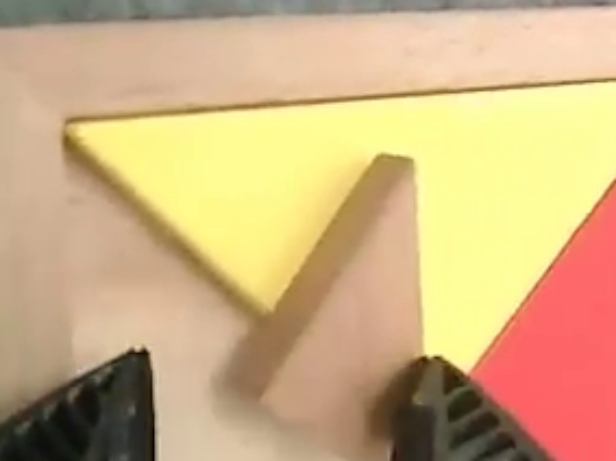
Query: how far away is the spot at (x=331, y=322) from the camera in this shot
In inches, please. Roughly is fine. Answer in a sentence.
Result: Looking through the camera, the spot at (x=331, y=322) is about 5 inches away.
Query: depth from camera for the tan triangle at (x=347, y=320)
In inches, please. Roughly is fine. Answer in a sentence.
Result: The tan triangle at (x=347, y=320) has a depth from the camera of 5 inches.
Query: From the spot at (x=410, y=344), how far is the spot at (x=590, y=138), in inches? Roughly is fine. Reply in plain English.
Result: Straight-line distance, the spot at (x=410, y=344) to the spot at (x=590, y=138): 2 inches.
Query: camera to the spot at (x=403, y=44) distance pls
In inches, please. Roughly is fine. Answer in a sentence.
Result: The camera is separated from the spot at (x=403, y=44) by 5 inches.
